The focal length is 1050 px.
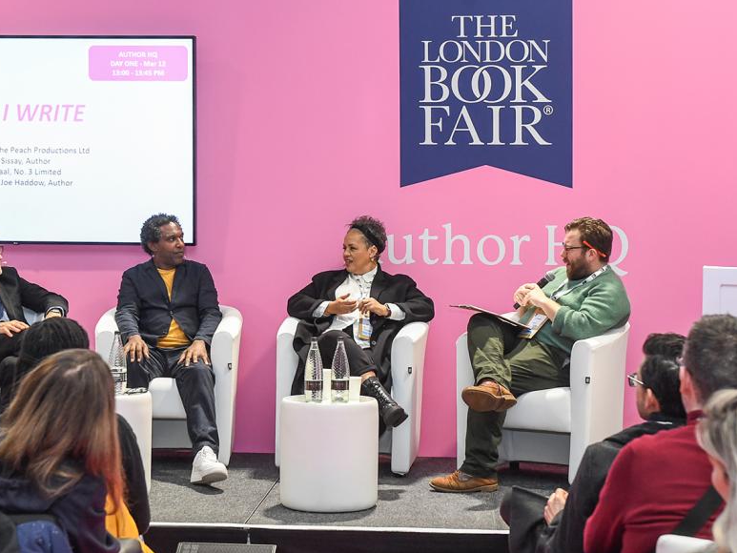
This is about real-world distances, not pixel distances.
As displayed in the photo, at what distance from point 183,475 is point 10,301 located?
133cm

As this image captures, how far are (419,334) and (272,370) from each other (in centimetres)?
107

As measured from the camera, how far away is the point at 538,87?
5672 millimetres

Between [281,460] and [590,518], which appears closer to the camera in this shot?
[590,518]

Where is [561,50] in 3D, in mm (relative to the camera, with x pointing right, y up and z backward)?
(1030, 1211, -5654)

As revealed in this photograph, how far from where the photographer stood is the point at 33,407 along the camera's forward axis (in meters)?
2.15

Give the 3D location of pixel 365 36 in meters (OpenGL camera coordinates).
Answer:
(-0.02, 1.30, -5.72)

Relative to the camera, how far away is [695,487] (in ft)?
7.22

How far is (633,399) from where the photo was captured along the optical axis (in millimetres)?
5770

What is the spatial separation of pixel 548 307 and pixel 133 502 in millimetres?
2758

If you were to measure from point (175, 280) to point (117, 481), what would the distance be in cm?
330

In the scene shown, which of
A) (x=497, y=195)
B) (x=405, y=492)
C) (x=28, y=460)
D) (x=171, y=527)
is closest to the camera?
(x=28, y=460)

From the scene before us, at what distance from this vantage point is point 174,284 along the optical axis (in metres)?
5.50

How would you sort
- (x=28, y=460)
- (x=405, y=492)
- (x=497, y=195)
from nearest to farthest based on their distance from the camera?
(x=28, y=460) < (x=405, y=492) < (x=497, y=195)

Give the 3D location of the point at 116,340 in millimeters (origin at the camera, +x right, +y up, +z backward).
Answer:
(-1154, -295, -4816)

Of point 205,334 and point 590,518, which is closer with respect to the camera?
point 590,518

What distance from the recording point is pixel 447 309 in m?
5.77

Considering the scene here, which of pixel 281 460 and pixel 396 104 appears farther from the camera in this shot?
pixel 396 104

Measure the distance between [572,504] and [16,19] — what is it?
14.9 ft

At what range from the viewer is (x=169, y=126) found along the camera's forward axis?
5709 mm

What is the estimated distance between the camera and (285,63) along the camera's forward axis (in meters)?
5.76

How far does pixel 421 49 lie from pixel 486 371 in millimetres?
1903

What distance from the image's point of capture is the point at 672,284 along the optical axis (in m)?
5.69
